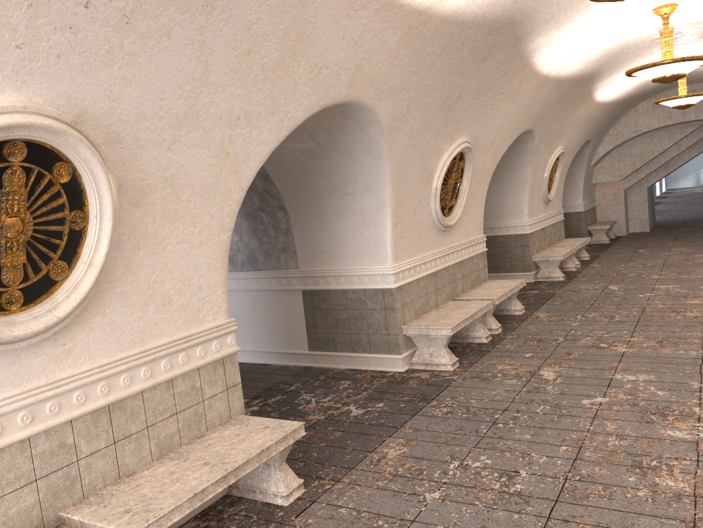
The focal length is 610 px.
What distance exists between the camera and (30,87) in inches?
112

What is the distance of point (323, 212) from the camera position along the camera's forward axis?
23.5 ft

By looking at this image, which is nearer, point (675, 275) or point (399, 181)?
point (399, 181)

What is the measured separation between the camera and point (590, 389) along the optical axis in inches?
227

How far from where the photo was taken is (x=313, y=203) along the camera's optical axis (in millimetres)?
7161

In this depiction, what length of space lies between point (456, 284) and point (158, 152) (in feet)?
18.5

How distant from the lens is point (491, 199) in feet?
40.2

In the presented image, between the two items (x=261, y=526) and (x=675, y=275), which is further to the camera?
(x=675, y=275)

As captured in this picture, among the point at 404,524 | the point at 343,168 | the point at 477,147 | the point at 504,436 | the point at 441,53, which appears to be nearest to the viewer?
the point at 404,524

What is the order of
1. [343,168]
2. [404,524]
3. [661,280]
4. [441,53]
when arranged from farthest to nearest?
[661,280] > [343,168] > [441,53] > [404,524]

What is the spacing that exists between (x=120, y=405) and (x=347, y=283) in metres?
3.81

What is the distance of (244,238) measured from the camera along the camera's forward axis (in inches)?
311

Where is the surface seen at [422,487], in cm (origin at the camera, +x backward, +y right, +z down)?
(-421, 49, 155)

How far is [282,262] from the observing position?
7666mm

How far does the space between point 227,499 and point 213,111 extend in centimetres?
270

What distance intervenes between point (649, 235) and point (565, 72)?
10.6 m

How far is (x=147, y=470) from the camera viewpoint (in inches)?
148

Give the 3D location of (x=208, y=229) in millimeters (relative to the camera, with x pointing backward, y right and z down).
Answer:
(-4283, -1007, -239)

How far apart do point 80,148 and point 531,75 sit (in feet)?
22.2

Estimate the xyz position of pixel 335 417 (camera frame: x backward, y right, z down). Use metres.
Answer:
(-5.76, -0.15, 1.45)

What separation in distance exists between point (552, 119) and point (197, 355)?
8.94 metres

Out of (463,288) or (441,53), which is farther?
(463,288)

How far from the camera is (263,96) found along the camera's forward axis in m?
4.24
